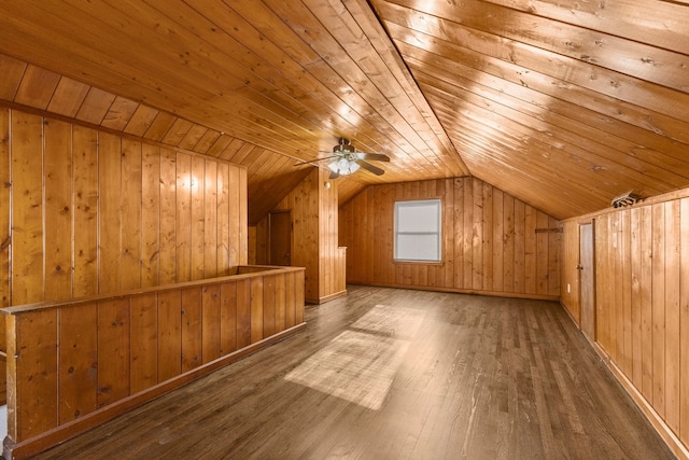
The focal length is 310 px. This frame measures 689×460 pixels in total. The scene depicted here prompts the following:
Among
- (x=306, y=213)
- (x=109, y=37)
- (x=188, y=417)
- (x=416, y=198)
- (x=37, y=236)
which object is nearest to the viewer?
(x=109, y=37)

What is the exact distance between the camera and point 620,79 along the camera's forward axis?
1157mm

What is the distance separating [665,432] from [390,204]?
19.3 feet

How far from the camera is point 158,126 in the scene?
3240mm

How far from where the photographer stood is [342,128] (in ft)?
11.4

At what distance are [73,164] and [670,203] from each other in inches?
178

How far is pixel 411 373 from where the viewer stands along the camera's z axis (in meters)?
2.87

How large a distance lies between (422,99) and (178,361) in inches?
119

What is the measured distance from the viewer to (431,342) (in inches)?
145

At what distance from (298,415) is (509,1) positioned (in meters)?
2.52

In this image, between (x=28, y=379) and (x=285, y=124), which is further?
(x=285, y=124)

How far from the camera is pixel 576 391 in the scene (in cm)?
252

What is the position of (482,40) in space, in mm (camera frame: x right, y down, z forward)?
(609, -833, 1381)

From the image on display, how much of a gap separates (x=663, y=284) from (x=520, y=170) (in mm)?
1893

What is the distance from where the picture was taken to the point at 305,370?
2.93 meters

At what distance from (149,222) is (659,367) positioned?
450cm

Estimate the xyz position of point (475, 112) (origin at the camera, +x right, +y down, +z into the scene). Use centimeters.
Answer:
(99, -89, 238)

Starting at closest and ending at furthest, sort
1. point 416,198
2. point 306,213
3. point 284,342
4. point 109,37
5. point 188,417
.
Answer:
point 109,37 → point 188,417 → point 284,342 → point 306,213 → point 416,198

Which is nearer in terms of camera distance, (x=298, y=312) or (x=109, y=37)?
(x=109, y=37)

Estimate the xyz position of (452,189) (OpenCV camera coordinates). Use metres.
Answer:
(2.33, -0.88, 6.75)

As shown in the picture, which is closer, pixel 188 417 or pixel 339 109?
pixel 188 417

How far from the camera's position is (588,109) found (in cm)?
147

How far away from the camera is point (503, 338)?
12.5 ft
